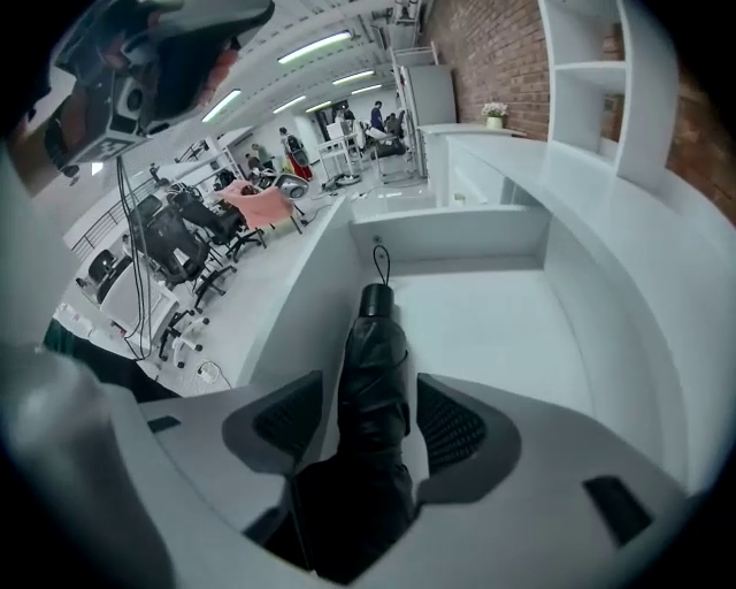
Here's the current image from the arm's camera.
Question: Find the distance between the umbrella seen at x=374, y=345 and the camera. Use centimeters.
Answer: 13.4cm

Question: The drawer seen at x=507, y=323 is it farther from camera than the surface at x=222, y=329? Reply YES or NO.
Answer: NO

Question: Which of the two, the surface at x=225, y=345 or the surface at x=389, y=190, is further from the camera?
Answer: The surface at x=389, y=190

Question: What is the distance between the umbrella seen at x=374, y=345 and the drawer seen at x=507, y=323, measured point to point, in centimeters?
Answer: 14.9cm

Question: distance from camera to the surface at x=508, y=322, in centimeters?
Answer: 15.6cm

